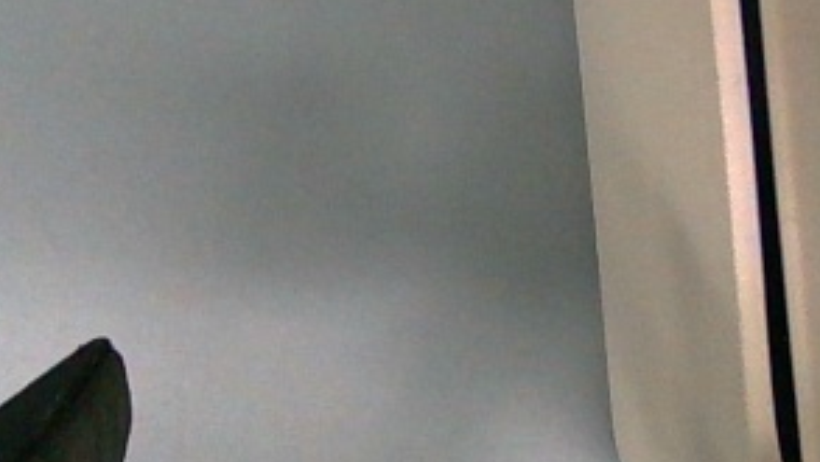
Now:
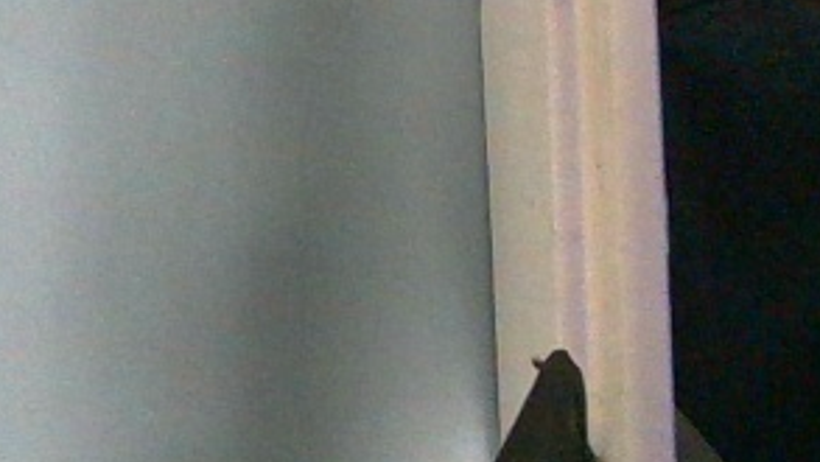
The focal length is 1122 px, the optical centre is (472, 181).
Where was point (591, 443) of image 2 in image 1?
on the gripper
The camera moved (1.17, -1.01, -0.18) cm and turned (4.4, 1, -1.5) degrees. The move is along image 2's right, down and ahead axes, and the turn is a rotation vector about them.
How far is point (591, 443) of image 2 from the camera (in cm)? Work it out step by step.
Match in image 1: it moves with the camera, so can't triangulate
Estimated depth ≈ 8.4 cm
